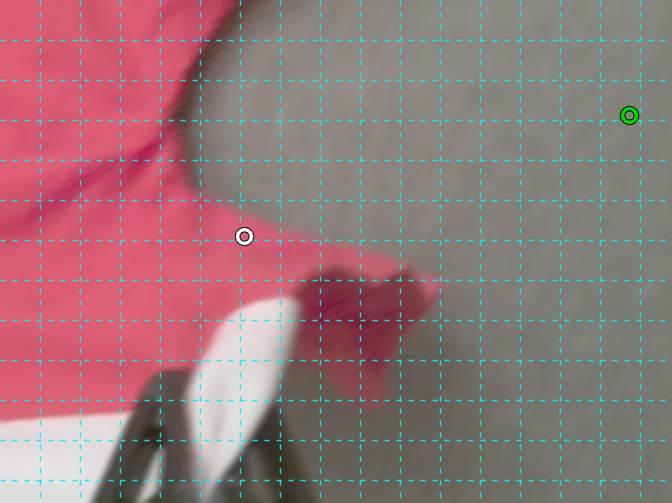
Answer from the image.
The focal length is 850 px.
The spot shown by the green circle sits 7.9 in from the camera.
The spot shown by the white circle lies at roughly 8.2 in from the camera.
